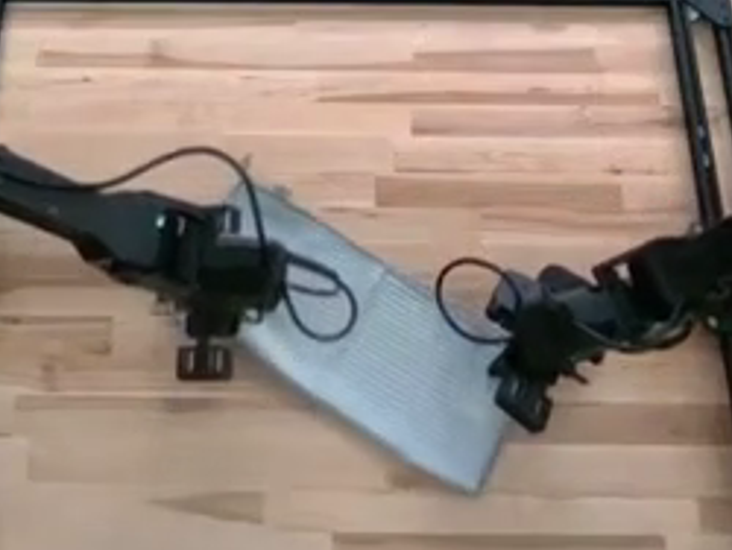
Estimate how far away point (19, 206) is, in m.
0.720
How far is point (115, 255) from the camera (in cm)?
77.4
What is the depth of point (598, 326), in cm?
81.5
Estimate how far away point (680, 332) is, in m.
0.808
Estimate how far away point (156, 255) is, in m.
0.797
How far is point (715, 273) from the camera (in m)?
0.777
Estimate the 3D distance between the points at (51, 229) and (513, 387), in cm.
45.1
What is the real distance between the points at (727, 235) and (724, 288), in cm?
5.6
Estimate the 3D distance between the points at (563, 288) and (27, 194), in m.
0.559
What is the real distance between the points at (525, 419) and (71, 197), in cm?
47.1
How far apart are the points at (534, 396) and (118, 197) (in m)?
0.435
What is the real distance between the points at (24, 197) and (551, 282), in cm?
54.9
